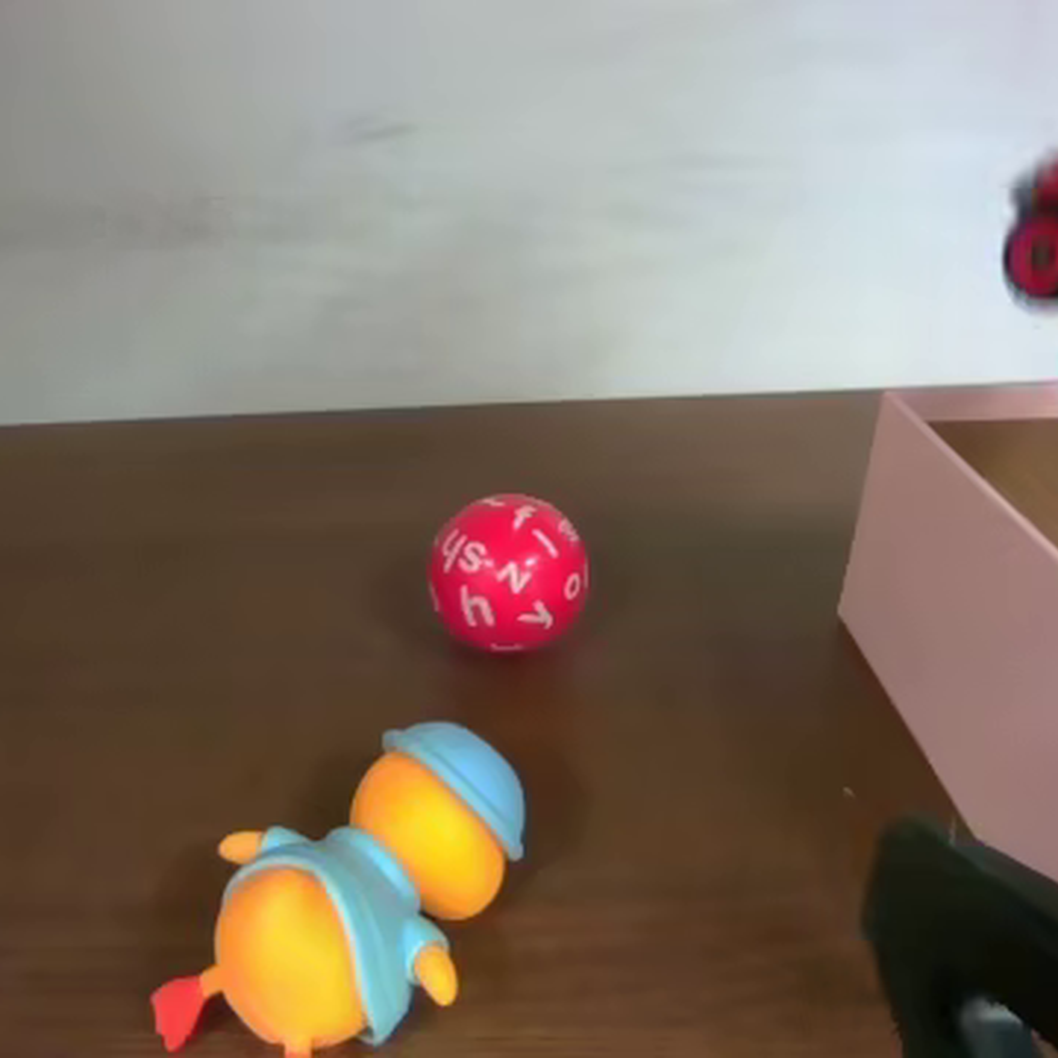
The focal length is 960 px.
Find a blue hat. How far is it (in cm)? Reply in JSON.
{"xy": [451, 750], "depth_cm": 28.8}
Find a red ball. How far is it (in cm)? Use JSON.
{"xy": [509, 571], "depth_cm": 37.0}
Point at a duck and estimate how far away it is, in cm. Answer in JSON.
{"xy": [333, 944], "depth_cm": 23.8}
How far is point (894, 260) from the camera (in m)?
0.590
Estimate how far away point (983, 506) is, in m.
0.311
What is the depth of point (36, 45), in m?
0.541
